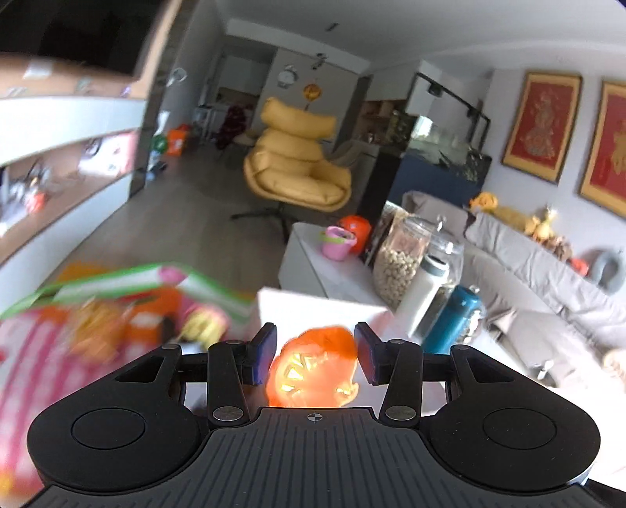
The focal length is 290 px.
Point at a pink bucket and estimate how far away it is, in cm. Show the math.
Position in the image: (337, 240)
Edges: (326, 256), (345, 229)
Apparent size = √((345 - 326)² + (256 - 229)²) = 33 px
True size ≈ 12.3 cm
Depth = focal length × true size / apparent size = 290 × 12.3 / 33 = 108.1 cm
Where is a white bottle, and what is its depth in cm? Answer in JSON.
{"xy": [431, 274], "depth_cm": 62.2}
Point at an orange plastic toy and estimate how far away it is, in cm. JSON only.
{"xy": [312, 372], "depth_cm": 11.8}
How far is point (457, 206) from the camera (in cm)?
243.3
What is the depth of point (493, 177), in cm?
234.5
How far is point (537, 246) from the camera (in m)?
1.661
